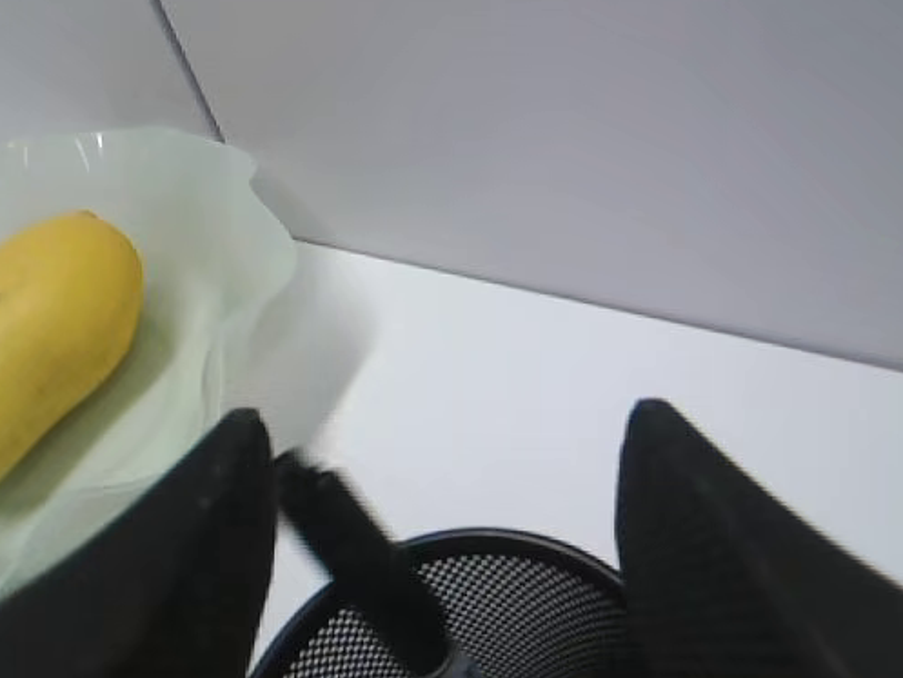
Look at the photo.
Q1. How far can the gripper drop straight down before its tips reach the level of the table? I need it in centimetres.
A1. 13.9 centimeters

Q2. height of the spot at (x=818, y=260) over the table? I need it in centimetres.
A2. 3.9 centimeters

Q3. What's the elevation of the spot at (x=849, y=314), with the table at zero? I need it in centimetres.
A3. 1.8 centimeters

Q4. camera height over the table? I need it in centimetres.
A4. 24.0 centimeters

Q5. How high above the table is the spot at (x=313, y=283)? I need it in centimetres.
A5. 0.0 centimeters

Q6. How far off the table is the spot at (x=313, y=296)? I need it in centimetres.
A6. 0.0 centimeters

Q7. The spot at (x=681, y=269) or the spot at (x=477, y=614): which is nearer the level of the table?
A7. the spot at (x=681, y=269)

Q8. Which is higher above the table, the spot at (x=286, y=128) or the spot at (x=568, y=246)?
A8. the spot at (x=286, y=128)

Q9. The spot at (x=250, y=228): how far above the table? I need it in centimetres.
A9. 4.2 centimeters

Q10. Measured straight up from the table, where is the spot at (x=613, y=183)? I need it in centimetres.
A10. 5.8 centimeters

